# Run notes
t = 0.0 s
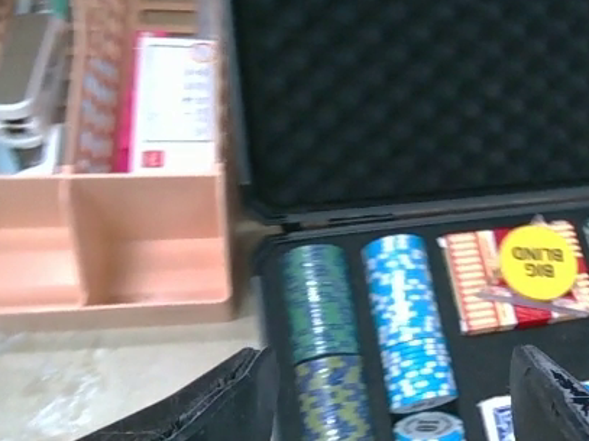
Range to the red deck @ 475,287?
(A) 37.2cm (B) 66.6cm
A

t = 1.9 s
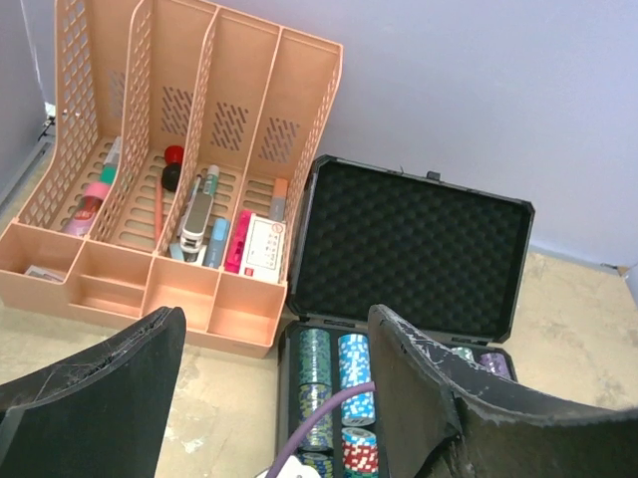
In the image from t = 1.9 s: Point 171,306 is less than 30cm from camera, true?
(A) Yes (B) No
B

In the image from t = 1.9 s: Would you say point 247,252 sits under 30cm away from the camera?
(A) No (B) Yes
A

